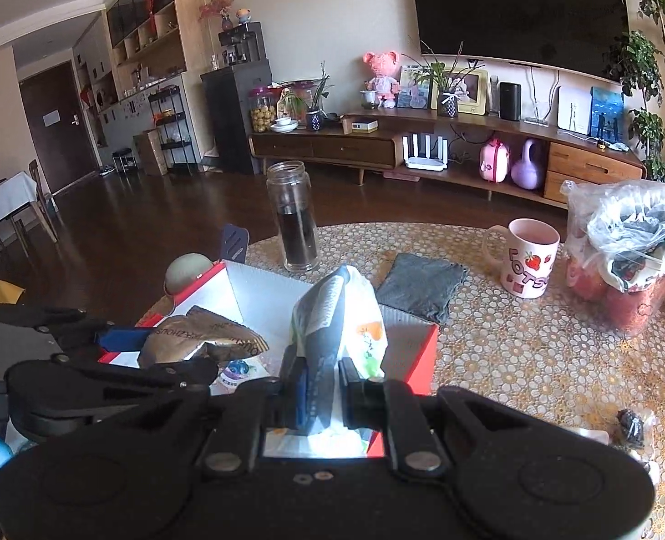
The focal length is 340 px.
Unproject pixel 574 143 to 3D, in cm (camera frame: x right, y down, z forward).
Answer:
(113.6, -60.9, 121.2)

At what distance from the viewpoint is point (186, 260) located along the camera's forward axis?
0.483m

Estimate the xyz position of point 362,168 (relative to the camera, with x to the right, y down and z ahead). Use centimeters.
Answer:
(18.6, -62.0, 199.6)

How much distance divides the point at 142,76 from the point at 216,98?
1.837 m

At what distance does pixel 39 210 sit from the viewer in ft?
6.992

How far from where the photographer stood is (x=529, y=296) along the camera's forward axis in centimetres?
44.4

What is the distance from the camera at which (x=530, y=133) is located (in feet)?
4.370

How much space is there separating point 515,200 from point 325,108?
1415 millimetres

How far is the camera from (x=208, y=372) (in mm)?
198

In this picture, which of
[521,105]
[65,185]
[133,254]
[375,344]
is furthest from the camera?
[65,185]

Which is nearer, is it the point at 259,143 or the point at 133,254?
the point at 133,254

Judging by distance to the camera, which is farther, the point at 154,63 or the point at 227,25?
the point at 154,63

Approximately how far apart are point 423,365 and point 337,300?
0.542ft

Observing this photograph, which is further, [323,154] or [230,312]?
[323,154]

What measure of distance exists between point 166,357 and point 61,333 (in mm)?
75

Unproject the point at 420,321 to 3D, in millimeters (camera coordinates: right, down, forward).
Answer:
(78, 46, 293)

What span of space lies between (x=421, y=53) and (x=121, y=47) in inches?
139.30

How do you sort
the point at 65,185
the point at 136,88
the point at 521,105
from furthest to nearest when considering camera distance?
the point at 65,185
the point at 136,88
the point at 521,105

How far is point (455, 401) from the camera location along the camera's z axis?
0.079m

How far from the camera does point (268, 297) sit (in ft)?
1.332

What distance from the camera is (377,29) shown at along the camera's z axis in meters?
1.705

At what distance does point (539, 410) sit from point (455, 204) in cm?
159.9

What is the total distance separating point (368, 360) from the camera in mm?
134
